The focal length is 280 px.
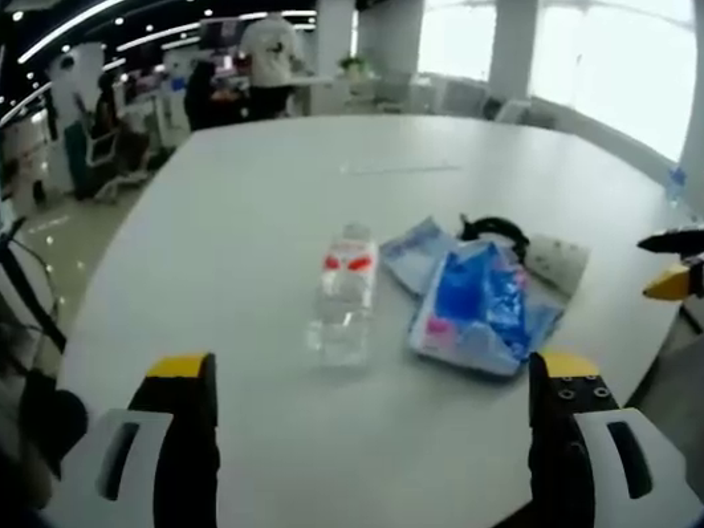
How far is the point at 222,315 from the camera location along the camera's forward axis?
10.44 inches

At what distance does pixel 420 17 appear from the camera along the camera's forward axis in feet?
10.206

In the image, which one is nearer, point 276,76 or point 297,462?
point 297,462

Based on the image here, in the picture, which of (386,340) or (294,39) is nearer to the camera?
(386,340)

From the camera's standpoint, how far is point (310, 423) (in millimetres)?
189

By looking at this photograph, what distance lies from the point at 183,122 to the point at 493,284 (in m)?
4.363

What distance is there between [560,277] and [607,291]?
125 mm

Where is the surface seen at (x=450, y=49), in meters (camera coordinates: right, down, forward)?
(1.327, -2.940, 2.882)

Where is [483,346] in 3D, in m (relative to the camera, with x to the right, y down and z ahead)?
(0.100, 0.066, 0.194)

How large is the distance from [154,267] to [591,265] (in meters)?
0.644

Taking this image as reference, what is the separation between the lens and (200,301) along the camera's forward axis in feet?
0.905

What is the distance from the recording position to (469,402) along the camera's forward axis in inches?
7.82

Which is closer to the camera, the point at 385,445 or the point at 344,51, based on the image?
the point at 385,445

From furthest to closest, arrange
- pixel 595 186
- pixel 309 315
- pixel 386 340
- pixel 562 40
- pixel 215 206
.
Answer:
pixel 562 40 → pixel 595 186 → pixel 215 206 → pixel 309 315 → pixel 386 340

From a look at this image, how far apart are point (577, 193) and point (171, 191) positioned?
0.976m

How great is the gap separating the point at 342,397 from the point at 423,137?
81.2cm

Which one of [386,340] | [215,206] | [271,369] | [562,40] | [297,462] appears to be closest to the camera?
[297,462]

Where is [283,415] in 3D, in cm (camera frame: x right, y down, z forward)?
(-5.5, 11.9, 19.3)

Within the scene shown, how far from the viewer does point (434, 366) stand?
0.229 metres

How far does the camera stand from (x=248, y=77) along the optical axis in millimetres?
2071

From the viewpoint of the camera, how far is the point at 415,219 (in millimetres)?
412

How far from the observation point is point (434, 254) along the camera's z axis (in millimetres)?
334

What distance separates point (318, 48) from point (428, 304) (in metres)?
5.792
